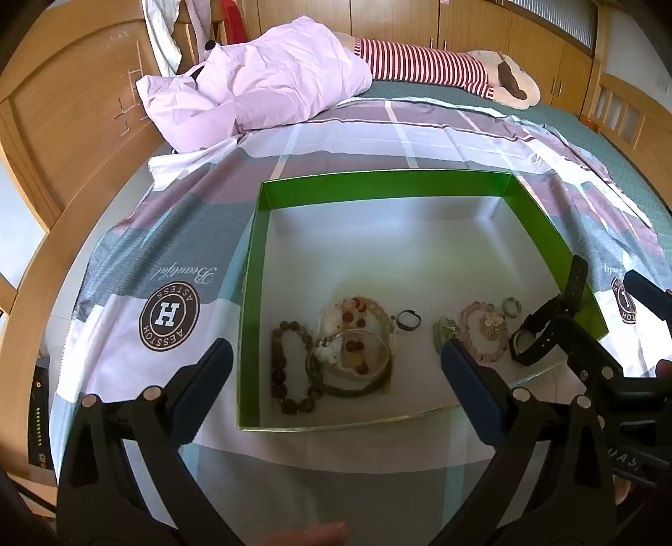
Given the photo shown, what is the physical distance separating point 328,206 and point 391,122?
13.69 inches

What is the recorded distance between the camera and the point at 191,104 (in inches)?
14.06

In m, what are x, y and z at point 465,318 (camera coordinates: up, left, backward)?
(-0.046, -0.116, -0.208)

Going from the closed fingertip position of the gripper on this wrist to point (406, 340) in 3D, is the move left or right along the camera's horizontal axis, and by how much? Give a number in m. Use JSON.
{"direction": "right", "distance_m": 0.059}

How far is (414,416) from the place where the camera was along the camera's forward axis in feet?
0.352

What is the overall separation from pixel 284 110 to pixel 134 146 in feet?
1.048

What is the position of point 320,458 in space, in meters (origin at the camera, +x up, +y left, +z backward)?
(-0.138, 0.011, -0.149)

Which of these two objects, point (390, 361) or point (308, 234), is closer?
point (390, 361)

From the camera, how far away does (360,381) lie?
0.171m

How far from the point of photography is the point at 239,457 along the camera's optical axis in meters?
0.147

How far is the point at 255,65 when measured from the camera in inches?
15.91

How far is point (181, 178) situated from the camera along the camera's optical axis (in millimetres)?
336

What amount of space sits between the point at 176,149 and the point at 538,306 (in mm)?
587

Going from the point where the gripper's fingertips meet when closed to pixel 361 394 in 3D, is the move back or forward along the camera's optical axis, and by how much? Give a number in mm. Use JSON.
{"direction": "forward", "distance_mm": 48}

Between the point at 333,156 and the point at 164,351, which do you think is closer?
the point at 164,351

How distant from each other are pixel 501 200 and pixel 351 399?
27.3cm

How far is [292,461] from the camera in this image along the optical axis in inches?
5.82

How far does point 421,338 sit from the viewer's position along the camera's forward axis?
0.204 m

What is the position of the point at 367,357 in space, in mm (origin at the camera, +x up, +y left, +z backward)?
(-61, -21, -166)

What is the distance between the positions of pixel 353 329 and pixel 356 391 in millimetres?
53

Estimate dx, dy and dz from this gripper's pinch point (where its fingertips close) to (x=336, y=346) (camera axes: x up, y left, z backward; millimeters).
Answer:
(-18, -1, -35)

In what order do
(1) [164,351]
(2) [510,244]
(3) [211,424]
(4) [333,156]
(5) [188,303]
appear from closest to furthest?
1. (3) [211,424]
2. (1) [164,351]
3. (5) [188,303]
4. (2) [510,244]
5. (4) [333,156]

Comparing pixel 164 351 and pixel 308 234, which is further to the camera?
pixel 308 234

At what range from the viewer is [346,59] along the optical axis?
1.601ft

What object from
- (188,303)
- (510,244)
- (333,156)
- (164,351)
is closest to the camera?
(164,351)

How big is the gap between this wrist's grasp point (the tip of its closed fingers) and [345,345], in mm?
38

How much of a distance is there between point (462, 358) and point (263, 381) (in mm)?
133
